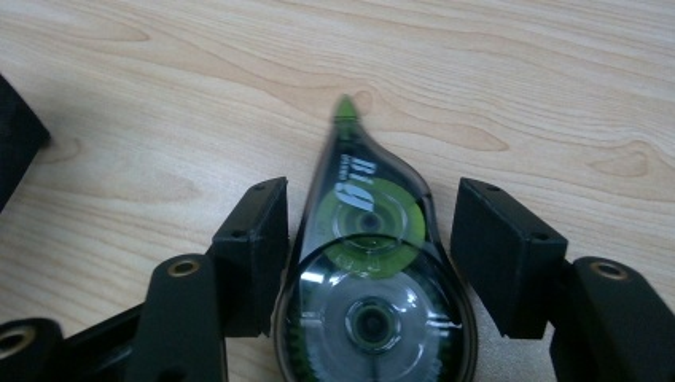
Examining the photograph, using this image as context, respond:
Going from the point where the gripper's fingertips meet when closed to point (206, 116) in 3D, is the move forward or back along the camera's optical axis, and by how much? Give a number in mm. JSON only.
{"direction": "forward", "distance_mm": 23}

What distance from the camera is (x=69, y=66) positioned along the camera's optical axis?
5.95 inches

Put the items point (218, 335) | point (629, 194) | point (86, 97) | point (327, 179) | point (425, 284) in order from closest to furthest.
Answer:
point (218, 335) < point (425, 284) < point (327, 179) < point (629, 194) < point (86, 97)

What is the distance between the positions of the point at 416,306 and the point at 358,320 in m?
0.012

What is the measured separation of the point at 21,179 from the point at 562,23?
234mm

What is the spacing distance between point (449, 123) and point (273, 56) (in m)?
0.082

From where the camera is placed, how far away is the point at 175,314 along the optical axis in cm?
5.2

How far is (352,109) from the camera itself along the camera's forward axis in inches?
5.33

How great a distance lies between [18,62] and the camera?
153 millimetres

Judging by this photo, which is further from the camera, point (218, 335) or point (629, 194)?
point (629, 194)

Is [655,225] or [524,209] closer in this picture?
[524,209]

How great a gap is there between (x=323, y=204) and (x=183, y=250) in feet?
0.166

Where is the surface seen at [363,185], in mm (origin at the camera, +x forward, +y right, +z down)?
(91, 7, -1)

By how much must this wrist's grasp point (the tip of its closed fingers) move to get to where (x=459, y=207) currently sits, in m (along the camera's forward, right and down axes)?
(-0.021, 0.023, -0.002)

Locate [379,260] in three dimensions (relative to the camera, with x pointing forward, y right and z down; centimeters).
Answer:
(7.5, 0.9, 1.5)

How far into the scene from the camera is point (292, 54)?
0.153m

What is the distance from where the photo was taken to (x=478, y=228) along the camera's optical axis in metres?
0.082

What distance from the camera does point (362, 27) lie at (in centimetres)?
16.2

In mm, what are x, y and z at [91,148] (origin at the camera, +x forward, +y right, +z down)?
(128, -91, -16)

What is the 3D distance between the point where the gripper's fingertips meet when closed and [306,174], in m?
0.025

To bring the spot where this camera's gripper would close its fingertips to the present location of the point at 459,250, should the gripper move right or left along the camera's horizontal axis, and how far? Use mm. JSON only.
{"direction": "right", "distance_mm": 23}

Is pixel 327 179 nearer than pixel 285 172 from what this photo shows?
Yes

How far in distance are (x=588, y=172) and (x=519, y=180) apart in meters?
0.025

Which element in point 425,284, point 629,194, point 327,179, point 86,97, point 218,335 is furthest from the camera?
point 86,97

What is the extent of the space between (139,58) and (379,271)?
0.482ft

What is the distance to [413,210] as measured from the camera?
8.7 cm

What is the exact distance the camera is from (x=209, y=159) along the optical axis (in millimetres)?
125
